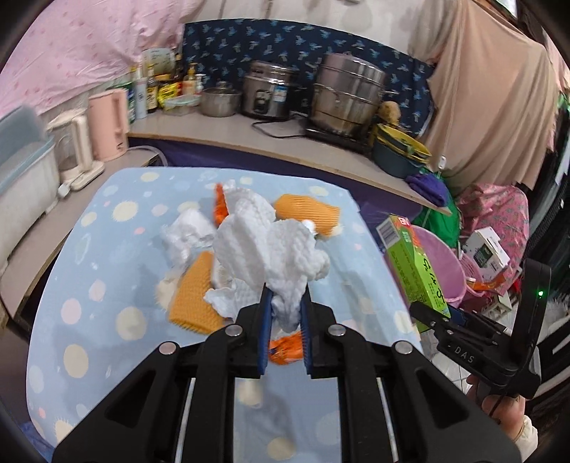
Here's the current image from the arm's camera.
Do you have the table in sight?
Yes.
pink bin visible?
Yes.
Would you say the surface at 196,315 sits under 20 cm away from the camera?
No.
Locate a green carton and estimate the distance from the camera (cm). Write "NOT_FOUND" for anything that's not in the picture.
415,264, 21 cm
